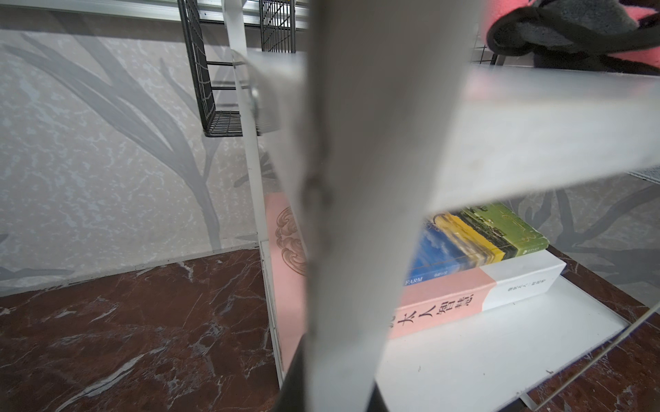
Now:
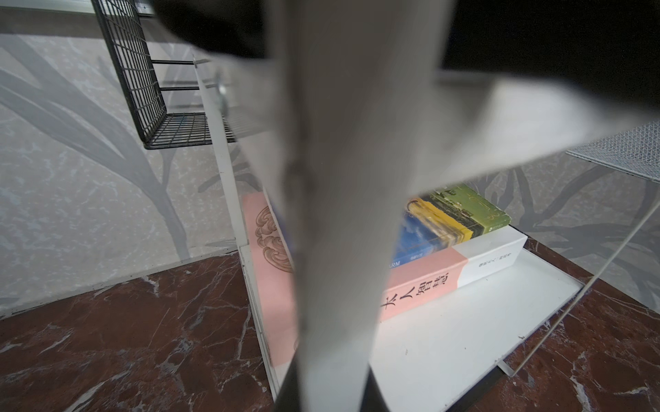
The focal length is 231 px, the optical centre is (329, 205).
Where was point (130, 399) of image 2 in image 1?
[166, 373]
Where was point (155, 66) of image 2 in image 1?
[209, 67]
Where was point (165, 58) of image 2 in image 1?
[217, 60]
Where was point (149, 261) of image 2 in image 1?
[184, 248]
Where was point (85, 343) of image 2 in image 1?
[128, 317]
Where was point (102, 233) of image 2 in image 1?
[147, 218]
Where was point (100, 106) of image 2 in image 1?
[158, 102]
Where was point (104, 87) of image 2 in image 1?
[162, 86]
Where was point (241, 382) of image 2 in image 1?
[267, 371]
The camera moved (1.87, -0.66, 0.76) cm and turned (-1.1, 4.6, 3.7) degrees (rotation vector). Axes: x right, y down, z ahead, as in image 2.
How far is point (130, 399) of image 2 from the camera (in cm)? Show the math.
Match in image 1: (166, 373)
Lens distortion: small, but non-square pixels can throw off triangulation
Depth by eye ≈ 28.4 cm
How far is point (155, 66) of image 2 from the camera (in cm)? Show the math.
Match in image 1: (209, 67)
Lens distortion: small, but non-square pixels can throw off triangulation
Depth by eye ≈ 31.7 cm
